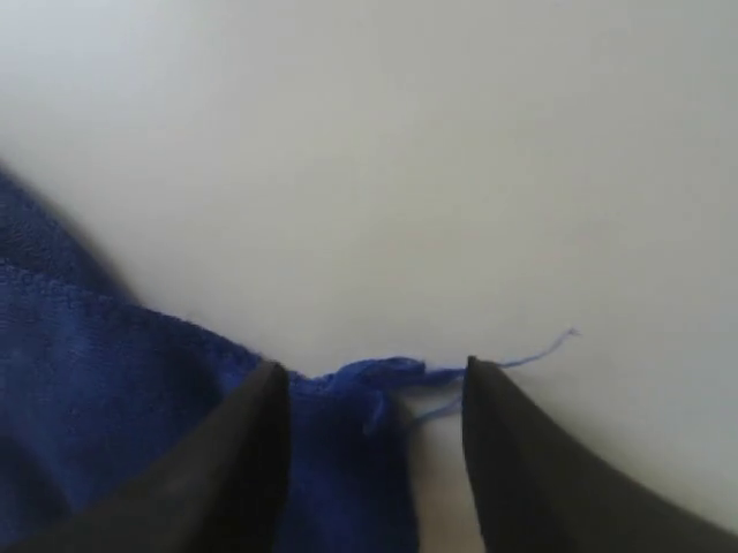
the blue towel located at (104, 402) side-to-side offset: Left: 6.6 centimetres.
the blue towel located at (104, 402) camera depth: 13.9 centimetres.
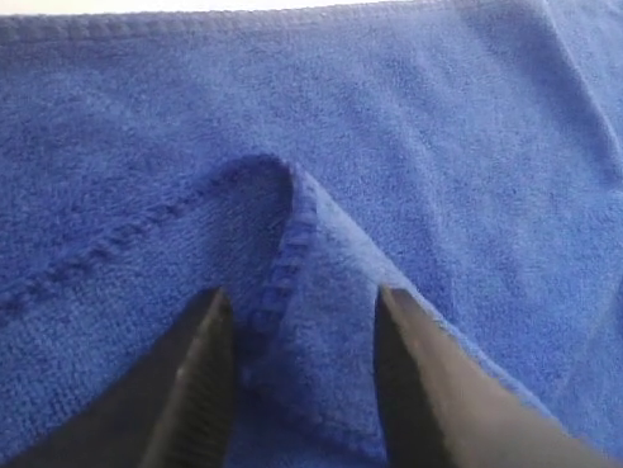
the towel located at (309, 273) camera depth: 12.9 centimetres.
